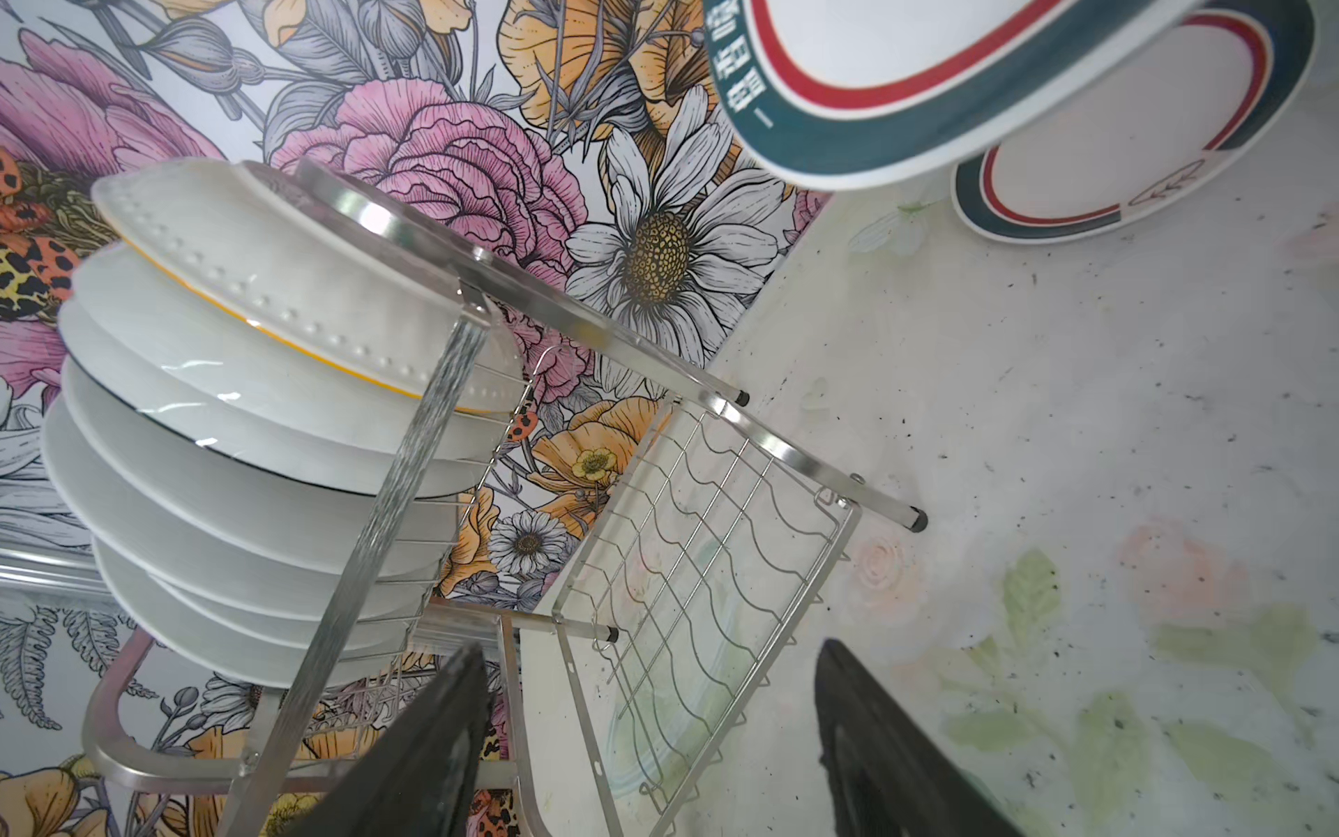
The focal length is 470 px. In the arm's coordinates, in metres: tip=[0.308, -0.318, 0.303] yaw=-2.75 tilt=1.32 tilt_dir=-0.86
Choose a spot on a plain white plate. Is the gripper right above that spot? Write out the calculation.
Plain white plate: pixel (290, 521)
Where the gripper would land: (1091, 764)
Gap right in the picture ≈ -0.153 m
Gap up in the picture ≈ 0.071 m
Picture right, in the arm's axes = (cos(yaw), sin(yaw)) = (cos(-2.75), sin(-2.75)) = (-0.924, -0.382)
Picture up, in the arm's axes = (-sin(yaw), cos(yaw)) = (0.382, -0.924)
Move = gap right × picture right + gap up × picture up = -0.153 × (-0.924, -0.382) + 0.071 × (0.382, -0.924) = (0.168, -0.007) m
New position = tip + move = (0.308, -0.318) + (0.168, -0.007) = (0.476, -0.325) m
Distance to move = √(0.168² + (-0.007)²) = 0.168 m
Lined up (within 0.02 m)? 0.168 ≥ 0.02, so no
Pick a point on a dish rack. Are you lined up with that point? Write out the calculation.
Dish rack: pixel (690, 585)
Where the gripper would land: (1091, 764)
Gap right in the picture ≈ -0.277 m
Gap up in the picture ≈ 0.164 m
Picture right, in the arm's axes = (cos(yaw), sin(yaw)) = (cos(-2.75), sin(-2.75)) = (-0.924, -0.382)
Picture up, in the arm's axes = (-sin(yaw), cos(yaw)) = (0.382, -0.924)
Move = gap right × picture right + gap up × picture up = -0.277 × (-0.924, -0.382) + 0.164 × (0.382, -0.924) = (0.319, -0.046) m
New position = tip + move = (0.308, -0.318) + (0.319, -0.046) = (0.627, -0.364) m
Distance to move = √(0.319² + (-0.046)²) = 0.322 m
Lined up (within 0.02 m)? 0.322 ≥ 0.02, so no
